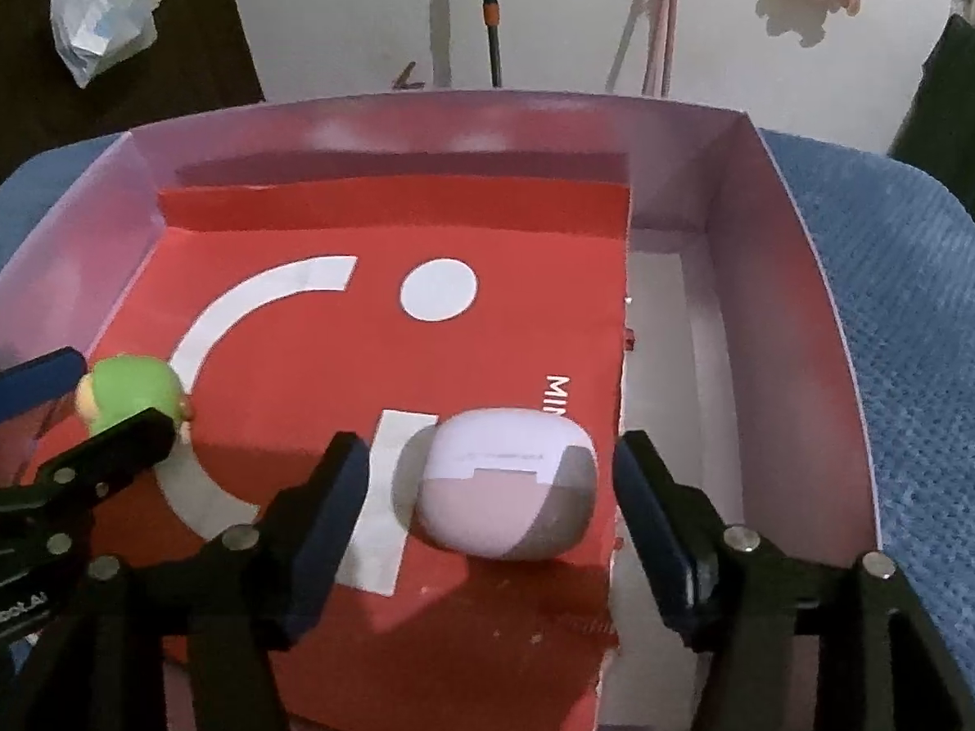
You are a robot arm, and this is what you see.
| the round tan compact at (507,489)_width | 1.9 in |
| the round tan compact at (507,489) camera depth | 5.0 in |
